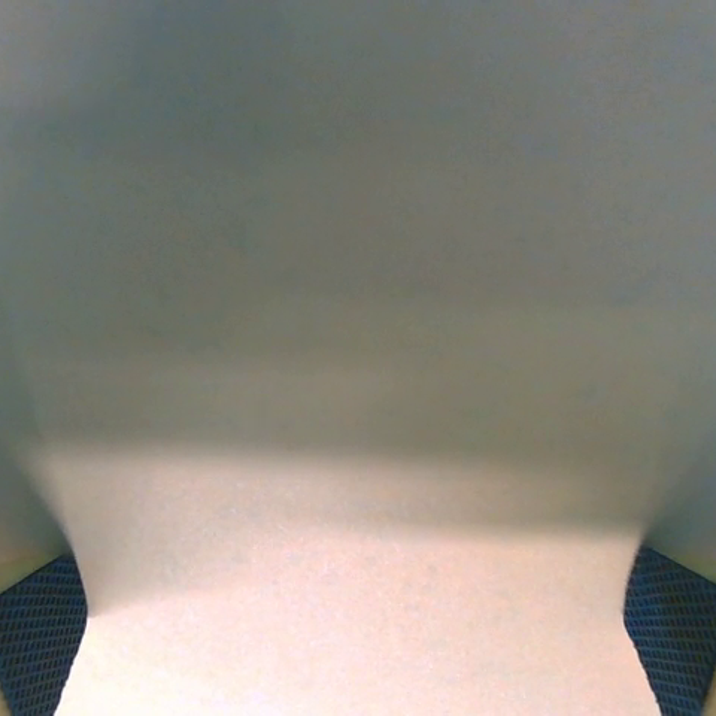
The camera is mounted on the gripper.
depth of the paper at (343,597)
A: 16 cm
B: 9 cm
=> B
